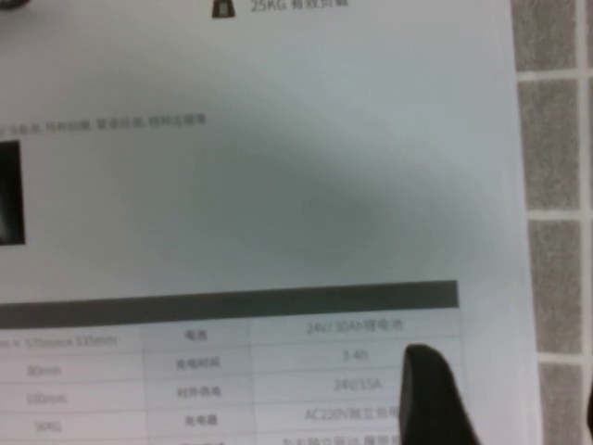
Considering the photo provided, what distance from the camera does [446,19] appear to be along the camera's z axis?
0.172 metres

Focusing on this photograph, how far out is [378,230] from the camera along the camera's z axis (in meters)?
0.169

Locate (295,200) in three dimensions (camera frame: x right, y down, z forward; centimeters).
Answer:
(0.0, -1.0, 16.9)

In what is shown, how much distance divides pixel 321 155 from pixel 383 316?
5.2 centimetres

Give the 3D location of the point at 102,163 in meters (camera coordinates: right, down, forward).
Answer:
(-0.060, -0.022, 0.176)

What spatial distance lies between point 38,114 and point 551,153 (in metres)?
0.158

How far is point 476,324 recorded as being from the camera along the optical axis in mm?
168

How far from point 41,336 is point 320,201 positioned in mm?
97

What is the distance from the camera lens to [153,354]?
17.0cm

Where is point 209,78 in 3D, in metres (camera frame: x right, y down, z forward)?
(-0.026, -0.048, 0.171)

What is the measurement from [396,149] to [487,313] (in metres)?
0.056

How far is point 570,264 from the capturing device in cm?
16.9

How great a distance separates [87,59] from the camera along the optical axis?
17.6 cm

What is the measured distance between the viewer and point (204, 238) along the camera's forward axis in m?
0.169

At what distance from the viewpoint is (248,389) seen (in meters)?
0.170

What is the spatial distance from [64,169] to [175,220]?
0.039m

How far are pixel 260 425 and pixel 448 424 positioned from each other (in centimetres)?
9.4

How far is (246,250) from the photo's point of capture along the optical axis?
0.169 metres
